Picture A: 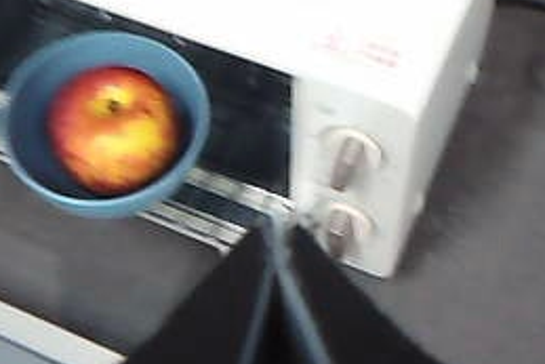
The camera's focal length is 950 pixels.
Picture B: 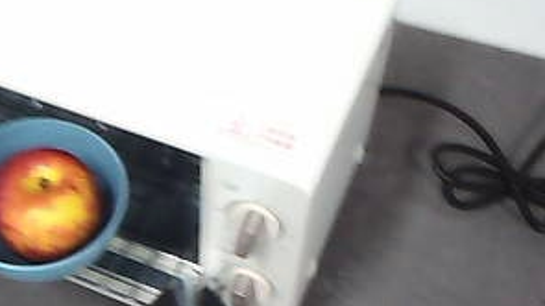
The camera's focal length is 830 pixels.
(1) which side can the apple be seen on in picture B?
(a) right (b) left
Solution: (b) left
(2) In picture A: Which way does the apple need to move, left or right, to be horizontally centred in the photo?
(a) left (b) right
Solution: (b) right
